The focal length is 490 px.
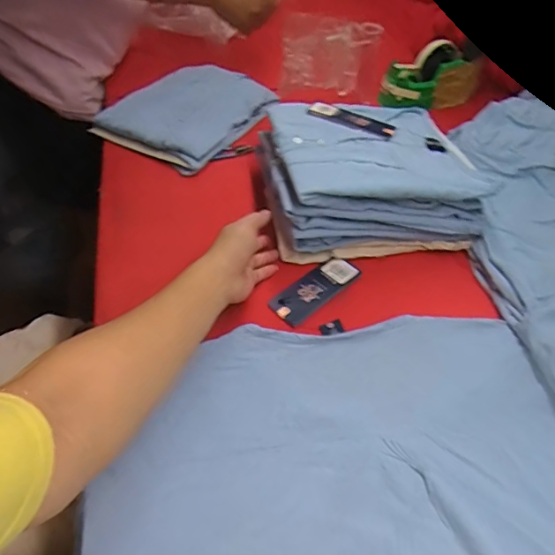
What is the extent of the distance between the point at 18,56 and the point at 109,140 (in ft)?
0.686

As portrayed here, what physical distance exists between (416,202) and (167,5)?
684 millimetres

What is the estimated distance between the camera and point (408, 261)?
2.084ft

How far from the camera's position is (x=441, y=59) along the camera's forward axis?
34.37 inches

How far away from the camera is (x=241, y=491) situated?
42.9cm

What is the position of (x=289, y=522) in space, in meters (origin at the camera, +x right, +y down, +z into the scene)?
(0.011, 0.209, 0.414)

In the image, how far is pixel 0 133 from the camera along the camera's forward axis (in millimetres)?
1088

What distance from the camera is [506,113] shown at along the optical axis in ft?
2.454

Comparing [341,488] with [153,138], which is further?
[153,138]

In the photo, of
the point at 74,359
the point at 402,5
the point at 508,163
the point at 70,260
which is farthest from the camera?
the point at 70,260

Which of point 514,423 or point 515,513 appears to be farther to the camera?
point 514,423

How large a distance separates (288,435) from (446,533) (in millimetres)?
157

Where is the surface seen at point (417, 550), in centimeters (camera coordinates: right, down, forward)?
(11.6, 22.5, 40.0)

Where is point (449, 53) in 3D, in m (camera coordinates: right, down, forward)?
(0.308, -0.400, 0.882)

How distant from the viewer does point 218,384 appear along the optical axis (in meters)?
0.495

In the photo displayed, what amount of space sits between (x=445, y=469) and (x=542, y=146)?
0.520m

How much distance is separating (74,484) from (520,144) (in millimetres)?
719

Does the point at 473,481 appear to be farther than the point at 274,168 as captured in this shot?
No

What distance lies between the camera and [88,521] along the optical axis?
0.410 m

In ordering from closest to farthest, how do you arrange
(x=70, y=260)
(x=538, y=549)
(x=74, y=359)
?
1. (x=74, y=359)
2. (x=538, y=549)
3. (x=70, y=260)

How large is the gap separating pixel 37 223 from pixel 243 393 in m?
1.157

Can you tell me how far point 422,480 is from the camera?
0.434m

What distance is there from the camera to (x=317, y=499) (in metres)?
0.427
